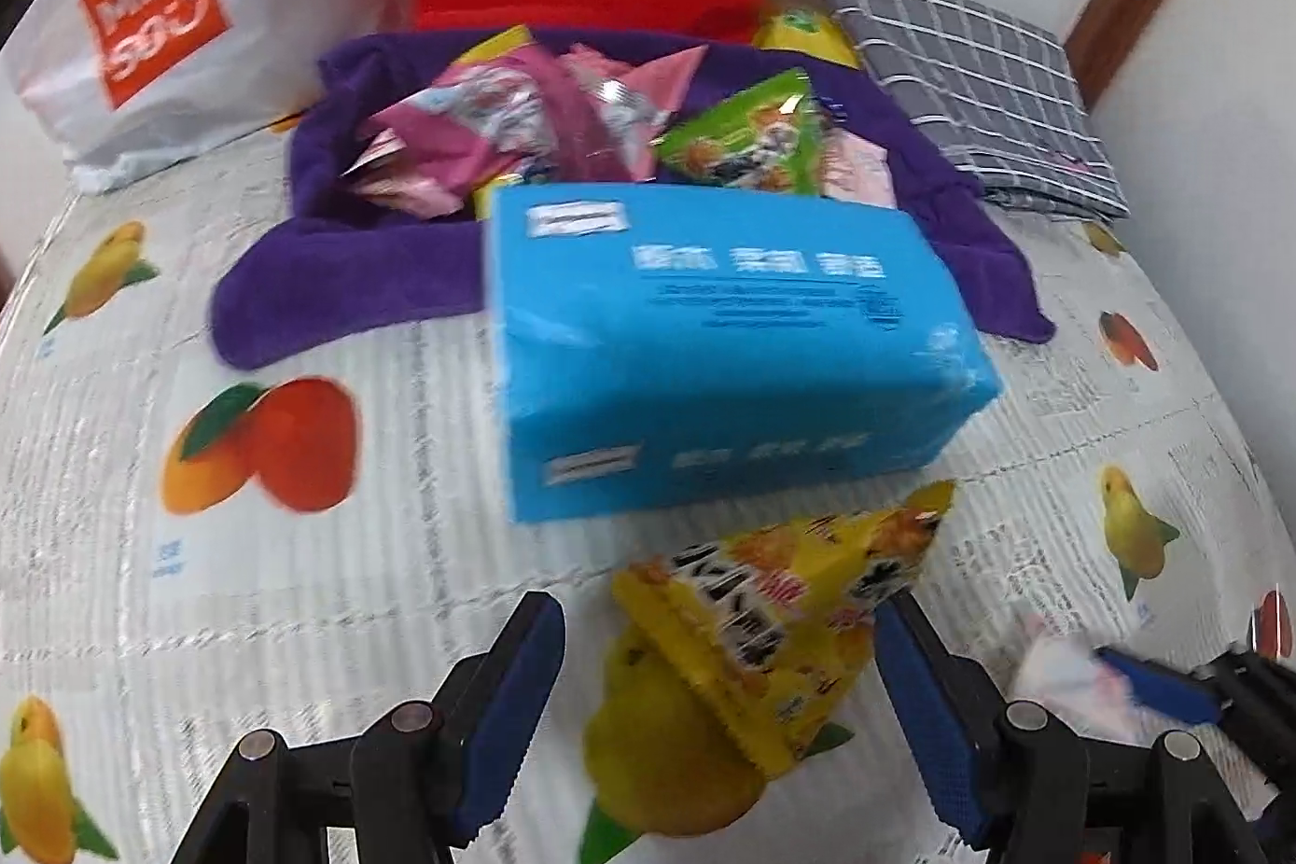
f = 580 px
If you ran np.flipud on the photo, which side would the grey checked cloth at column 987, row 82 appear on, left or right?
Right.

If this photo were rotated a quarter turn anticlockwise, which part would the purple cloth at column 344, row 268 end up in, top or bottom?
Bottom.

